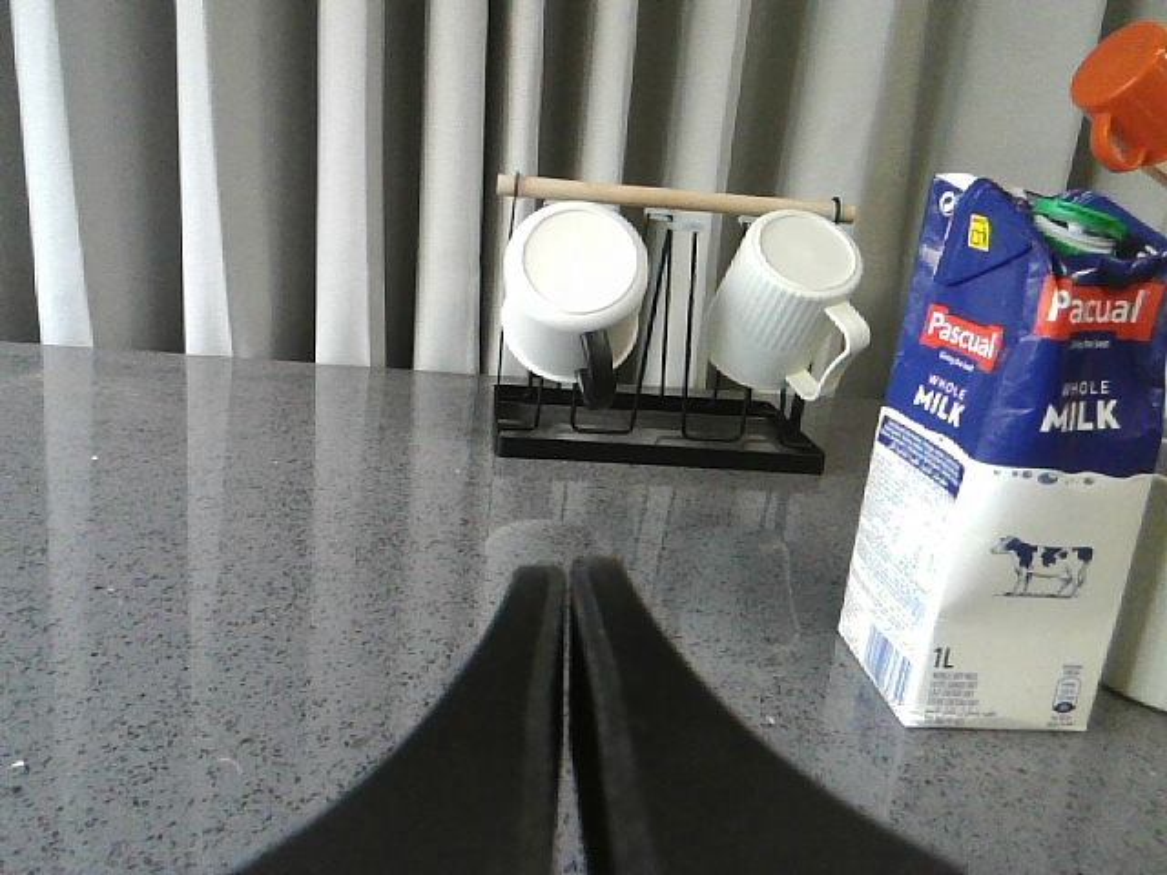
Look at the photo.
(1) Need to know the nearer one: the orange mug at (1120, 81) or the milk carton at (1018, 432). Reply in plain English.
Solution: Comparing how far the orange mug at (1120, 81) and the milk carton at (1018, 432) are from the camera, the nearer is the milk carton.
(2) Could you tell me whether the cup at (795, 268) would fit into a gap 3 inches wide? Reply YES or NO.
Solution: NO
(3) camera to the cup at (795, 268) distance pls
Give it in inches. Reply in plain English.
Solution: The cup at (795, 268) lies at roughly 21.3 inches from the camera.
